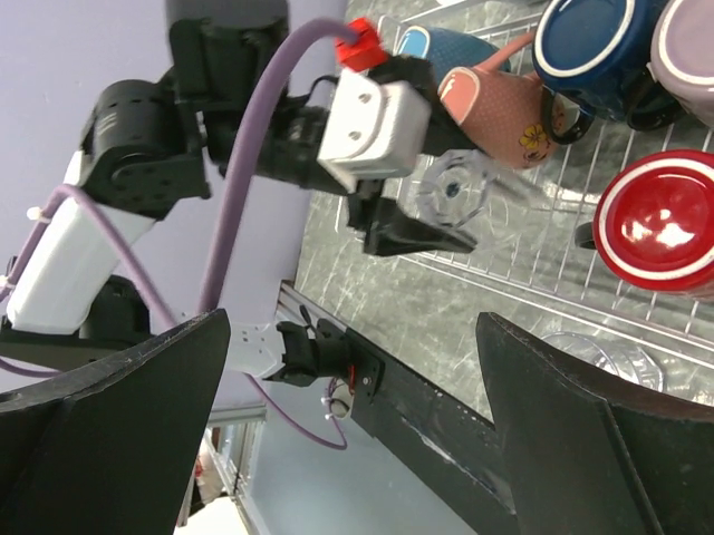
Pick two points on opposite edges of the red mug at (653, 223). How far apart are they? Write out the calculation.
Real size ≈ 7.9 cm
Edges: (653, 155), (653, 290)
Size in pixels = 290 − 155 = 135 px
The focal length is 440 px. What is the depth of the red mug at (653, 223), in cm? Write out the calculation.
Distance from the camera = focal length × real size / size in pixels = 440 × 7.9 / 135 = 25.7 cm
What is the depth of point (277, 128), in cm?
29.1
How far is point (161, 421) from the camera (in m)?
0.102
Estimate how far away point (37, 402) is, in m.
0.071
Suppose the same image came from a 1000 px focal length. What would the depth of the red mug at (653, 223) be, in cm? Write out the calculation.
Distance from the camera = focal length × real size / size in pixels = 1000 × 7.9 / 135 = 58.5 cm
